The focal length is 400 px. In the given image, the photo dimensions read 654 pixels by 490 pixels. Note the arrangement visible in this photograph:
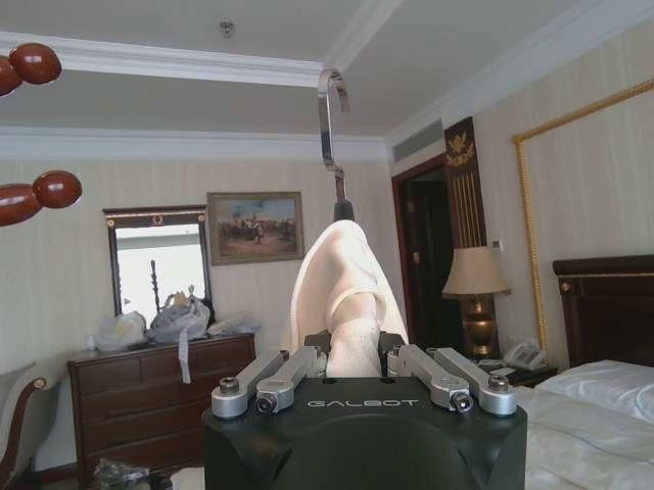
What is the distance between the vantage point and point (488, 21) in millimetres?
2182

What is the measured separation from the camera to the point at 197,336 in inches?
112.36

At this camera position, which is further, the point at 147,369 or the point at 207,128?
the point at 207,128

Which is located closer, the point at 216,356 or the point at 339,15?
the point at 339,15

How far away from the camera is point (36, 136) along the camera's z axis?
2925mm

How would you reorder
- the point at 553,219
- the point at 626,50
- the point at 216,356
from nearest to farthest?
the point at 626,50 → the point at 553,219 → the point at 216,356

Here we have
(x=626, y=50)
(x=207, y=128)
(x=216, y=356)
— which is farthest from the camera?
(x=207, y=128)

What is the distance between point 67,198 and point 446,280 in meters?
3.82

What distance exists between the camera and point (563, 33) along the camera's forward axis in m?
2.22

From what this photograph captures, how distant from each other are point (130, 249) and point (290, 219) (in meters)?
1.33

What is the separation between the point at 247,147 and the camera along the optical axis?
139.15 inches

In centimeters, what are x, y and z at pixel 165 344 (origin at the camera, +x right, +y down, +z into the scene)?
(-112.6, 64.8, 274.9)

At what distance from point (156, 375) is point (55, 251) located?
122.7cm

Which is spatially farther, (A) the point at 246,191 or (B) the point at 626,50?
(A) the point at 246,191

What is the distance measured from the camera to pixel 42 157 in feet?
9.70

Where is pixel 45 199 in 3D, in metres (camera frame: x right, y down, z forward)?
(-0.218, -0.039, 0.306)

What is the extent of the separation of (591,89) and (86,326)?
360.3cm

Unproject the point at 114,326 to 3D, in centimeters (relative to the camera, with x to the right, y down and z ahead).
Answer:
(-147.2, 52.2, 274.7)

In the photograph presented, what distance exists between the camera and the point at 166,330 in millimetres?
2800

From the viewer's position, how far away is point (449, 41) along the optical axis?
232.9 cm

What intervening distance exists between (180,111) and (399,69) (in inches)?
61.77

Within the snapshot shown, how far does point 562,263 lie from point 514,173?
2.263 feet

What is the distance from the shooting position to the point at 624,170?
1991 mm
